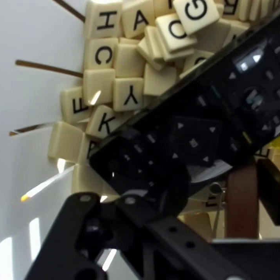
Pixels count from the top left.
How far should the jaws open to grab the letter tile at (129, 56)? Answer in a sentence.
The span of the letter tile at (129, 56) from edge to edge is 17 mm.
